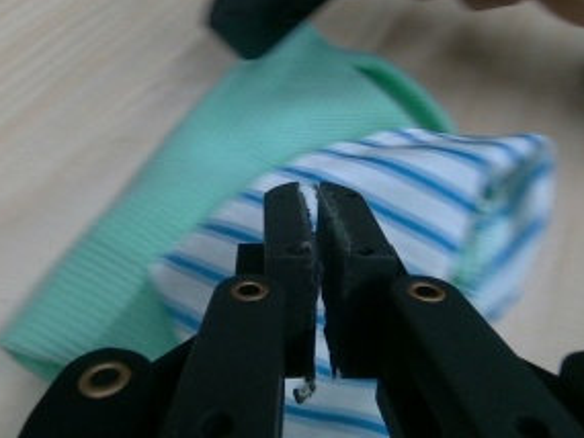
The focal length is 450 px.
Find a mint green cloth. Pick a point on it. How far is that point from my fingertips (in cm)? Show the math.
Where the fingertips would meet: pixel (308, 222), depth ≈ 11.4 cm
Mint green cloth: pixel (316, 95), depth ≈ 19.0 cm
Forward = object depth − fingertip depth = 19.0 − 11.4 = 7.6 cm
Right of the fingertips ≈ 1.0 cm
Down from the fingertips ≈ -4.9 cm
Total distance = √(forward² + right² + down²) = √(7.6² + 1.0² + (-4.9)²) = 9.1 cm
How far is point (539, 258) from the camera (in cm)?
18.9
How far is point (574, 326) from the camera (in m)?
0.18
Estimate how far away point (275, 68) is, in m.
0.20
